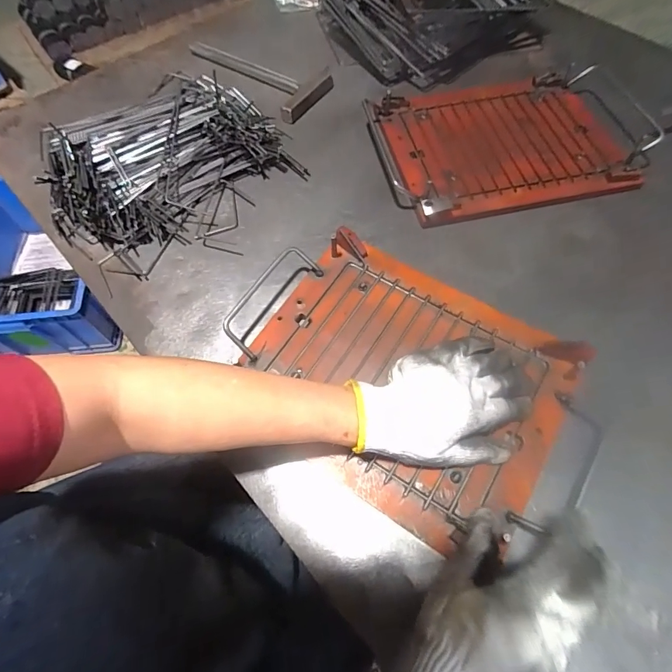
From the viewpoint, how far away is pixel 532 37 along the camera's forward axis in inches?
27.66

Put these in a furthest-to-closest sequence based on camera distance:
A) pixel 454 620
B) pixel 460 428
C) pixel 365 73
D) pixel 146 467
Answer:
pixel 365 73, pixel 146 467, pixel 460 428, pixel 454 620

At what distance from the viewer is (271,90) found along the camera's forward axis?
67.9 centimetres

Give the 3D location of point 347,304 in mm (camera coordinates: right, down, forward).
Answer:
(13, -35, 466)

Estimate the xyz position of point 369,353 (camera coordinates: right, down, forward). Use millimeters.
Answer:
(35, 19, 440)

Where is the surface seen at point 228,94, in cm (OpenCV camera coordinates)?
(-15.7, -35.2, 60.6)

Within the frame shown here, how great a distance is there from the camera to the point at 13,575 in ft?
0.648

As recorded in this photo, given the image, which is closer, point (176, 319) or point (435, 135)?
point (176, 319)

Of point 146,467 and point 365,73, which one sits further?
point 365,73

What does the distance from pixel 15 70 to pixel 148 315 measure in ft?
7.249

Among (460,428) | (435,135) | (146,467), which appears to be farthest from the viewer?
(435,135)

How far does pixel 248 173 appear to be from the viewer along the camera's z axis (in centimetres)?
57.1

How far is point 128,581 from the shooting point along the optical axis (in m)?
0.258

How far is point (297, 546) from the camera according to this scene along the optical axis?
37.8cm

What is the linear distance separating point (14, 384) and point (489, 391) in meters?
0.347

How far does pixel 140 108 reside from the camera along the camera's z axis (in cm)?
57.3

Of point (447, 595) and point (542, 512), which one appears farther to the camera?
point (542, 512)

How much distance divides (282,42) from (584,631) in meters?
0.944

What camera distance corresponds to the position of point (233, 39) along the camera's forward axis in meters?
0.769

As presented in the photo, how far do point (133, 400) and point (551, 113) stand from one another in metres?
0.659

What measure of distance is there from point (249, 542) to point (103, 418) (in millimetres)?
301

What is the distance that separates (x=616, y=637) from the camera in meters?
0.334

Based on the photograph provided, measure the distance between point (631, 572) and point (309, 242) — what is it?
45.9cm
